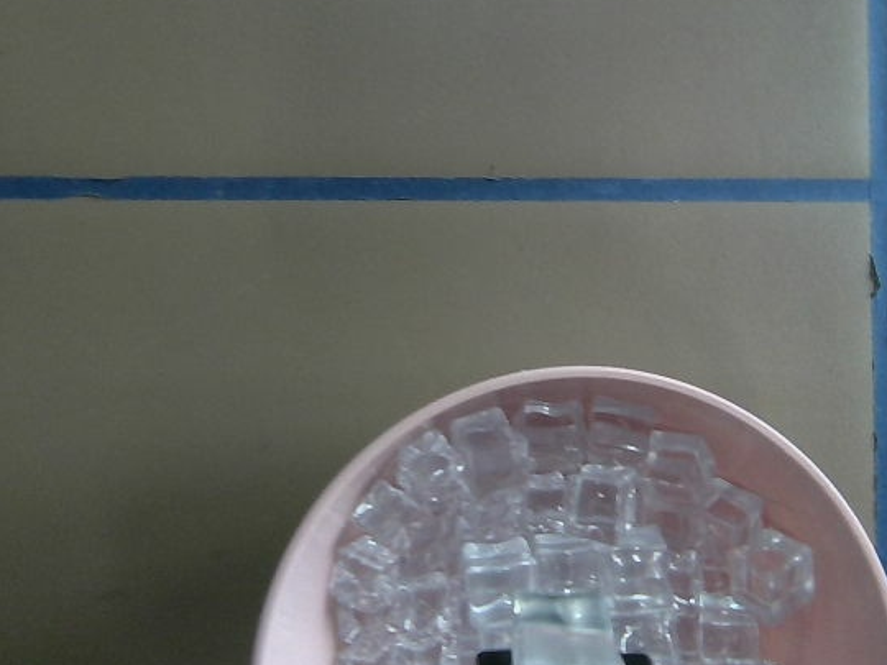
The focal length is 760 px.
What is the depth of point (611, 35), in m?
0.337
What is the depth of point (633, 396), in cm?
26.5
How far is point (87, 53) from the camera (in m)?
0.327
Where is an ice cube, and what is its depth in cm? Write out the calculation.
Position in the image: (552, 426)
Edge pixels: (548, 403), (548, 472)
Span in pixels = 472 - 403 = 69 px
True span ≈ 2.6 cm
Depth = focal length * true span / span in pixels = 760 * 2.6 / 69 = 28.6 cm
